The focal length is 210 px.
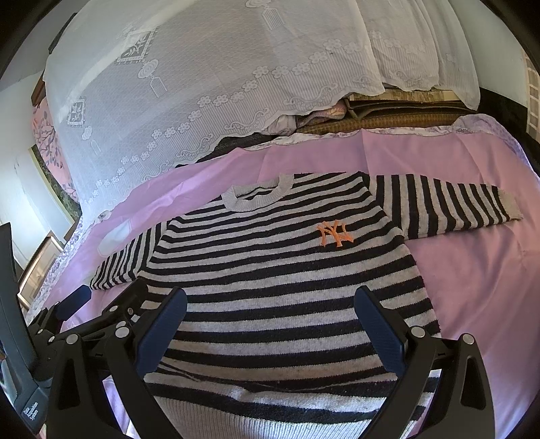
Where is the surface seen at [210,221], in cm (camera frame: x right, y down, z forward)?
(-12.5, -1.6, 41.4)

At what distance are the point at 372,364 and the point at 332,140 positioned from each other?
18.38 inches

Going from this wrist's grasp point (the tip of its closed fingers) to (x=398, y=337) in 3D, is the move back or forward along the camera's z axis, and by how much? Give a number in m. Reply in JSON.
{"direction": "back", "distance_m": 0.064}

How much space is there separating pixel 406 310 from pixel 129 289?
0.250 metres

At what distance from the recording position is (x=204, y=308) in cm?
25.4

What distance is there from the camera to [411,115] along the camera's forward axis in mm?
477

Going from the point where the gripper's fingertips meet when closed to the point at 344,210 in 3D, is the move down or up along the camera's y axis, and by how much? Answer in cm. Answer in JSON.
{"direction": "up", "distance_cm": 6.6}

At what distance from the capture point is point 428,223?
0.733ft

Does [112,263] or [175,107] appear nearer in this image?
[112,263]

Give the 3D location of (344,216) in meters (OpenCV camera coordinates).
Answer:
(0.109, -0.018, 0.301)

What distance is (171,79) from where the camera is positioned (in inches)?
20.60

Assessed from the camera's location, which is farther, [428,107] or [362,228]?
[428,107]

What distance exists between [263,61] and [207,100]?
0.234 meters

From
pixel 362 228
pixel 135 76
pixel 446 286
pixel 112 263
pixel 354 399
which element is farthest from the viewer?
pixel 135 76

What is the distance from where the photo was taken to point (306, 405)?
0.108m

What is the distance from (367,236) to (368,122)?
467 millimetres

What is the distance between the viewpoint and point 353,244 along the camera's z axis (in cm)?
25.8

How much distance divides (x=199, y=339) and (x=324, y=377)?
151 mm

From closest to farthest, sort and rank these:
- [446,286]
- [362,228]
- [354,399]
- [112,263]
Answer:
1. [354,399]
2. [446,286]
3. [362,228]
4. [112,263]

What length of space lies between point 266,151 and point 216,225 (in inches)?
10.32

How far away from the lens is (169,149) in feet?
2.334

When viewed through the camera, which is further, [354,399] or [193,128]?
[193,128]

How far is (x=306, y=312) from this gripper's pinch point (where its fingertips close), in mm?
104

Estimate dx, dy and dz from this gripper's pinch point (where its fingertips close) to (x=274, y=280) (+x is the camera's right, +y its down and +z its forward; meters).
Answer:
(0.003, 0.026, 0.124)

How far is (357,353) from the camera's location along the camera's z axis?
16.0 cm

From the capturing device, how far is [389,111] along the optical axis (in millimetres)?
501

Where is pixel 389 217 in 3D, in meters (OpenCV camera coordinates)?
(0.167, -0.016, 0.261)
